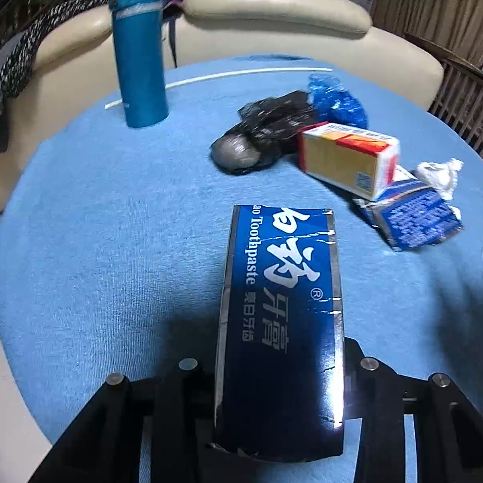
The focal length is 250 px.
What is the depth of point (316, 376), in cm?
6.8
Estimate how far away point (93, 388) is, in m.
0.104
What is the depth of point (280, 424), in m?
0.060
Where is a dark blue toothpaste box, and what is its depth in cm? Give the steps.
Pixel: (282, 321)
Opposite edges: (217, 330), (344, 337)
Size in the image = √((344 − 217)² + (337 − 330)²) = 127 px
True size ≈ 4.0 cm
Depth = focal length × true size ÷ size in the image = 250 × 4.0 ÷ 127 = 7.9 cm
